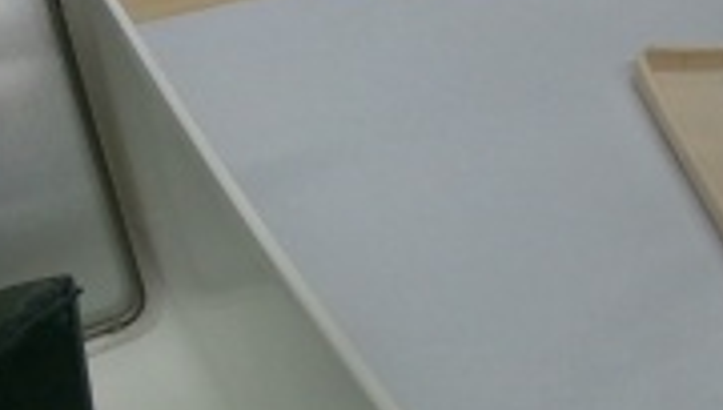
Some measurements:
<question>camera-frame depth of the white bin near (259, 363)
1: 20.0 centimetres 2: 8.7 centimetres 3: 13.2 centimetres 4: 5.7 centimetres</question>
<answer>1</answer>
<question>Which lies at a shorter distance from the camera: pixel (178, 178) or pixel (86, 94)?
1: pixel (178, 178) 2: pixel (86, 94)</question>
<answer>1</answer>
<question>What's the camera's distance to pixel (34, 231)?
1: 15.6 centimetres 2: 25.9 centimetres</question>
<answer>2</answer>
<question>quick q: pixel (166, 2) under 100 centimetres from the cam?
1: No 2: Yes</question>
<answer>2</answer>
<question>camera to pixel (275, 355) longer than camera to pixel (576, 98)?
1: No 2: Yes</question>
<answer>1</answer>
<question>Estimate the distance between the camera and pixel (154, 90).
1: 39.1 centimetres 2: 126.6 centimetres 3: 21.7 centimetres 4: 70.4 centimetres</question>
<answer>3</answer>
